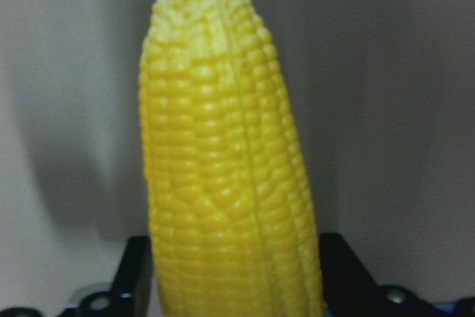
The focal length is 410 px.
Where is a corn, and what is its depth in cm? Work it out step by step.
Location: (233, 228)
Edge pixels: (141, 122), (289, 108)
Size in pixels = √((289 − 141)² + (122 − 108)²) = 149 px
Real size ≈ 4.0 cm
Distance from the camera = focal length × real size / size in pixels = 410 × 4.0 / 149 = 11.0 cm
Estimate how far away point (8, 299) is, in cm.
15.9
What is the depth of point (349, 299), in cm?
12.1
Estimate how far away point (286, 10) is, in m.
0.133
